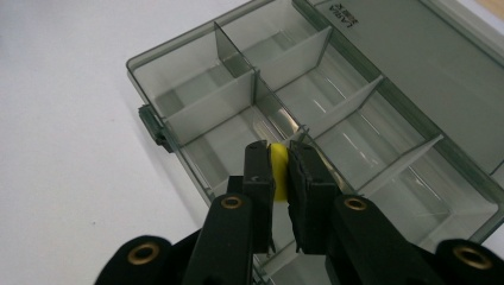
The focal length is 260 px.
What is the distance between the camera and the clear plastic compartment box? 7.0 inches.
